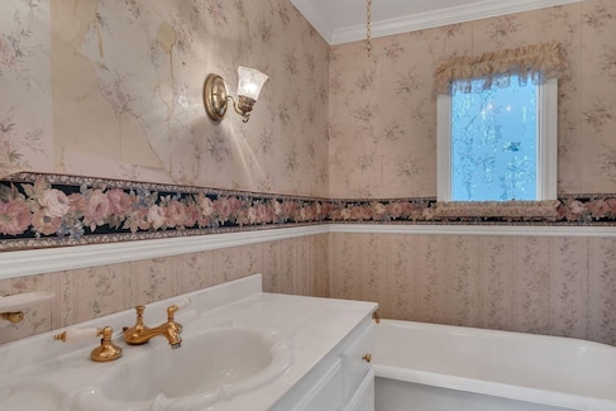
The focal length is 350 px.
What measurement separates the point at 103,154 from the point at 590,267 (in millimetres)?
2474

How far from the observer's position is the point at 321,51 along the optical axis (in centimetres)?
254

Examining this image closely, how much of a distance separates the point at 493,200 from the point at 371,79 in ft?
3.91

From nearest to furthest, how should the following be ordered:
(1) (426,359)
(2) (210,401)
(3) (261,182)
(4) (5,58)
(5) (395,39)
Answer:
(2) (210,401)
(4) (5,58)
(3) (261,182)
(1) (426,359)
(5) (395,39)

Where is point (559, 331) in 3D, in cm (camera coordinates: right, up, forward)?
(153, -77, 202)

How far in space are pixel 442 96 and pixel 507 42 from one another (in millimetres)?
490

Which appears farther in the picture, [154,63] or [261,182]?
[261,182]

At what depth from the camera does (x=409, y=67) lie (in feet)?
8.00

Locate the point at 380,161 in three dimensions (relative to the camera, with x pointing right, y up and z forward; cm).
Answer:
(52, 31, 251)

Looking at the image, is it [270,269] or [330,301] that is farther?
[270,269]

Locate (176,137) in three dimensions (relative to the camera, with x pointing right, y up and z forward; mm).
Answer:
(-455, 234, 1258)

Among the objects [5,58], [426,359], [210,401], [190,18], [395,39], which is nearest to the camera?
[210,401]

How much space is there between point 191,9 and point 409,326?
2.00 m

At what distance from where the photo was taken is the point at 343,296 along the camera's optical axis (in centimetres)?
257

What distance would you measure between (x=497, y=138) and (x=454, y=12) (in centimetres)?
87

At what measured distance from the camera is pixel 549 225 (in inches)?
81.0

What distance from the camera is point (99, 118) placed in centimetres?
101

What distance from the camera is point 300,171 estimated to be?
7.17ft

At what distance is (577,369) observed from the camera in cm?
174

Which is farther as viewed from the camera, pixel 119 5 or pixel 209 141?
pixel 209 141

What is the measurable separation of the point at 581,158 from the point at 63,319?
2554 mm

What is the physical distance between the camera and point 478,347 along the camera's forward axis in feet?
6.47

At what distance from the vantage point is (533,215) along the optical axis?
2.08 metres
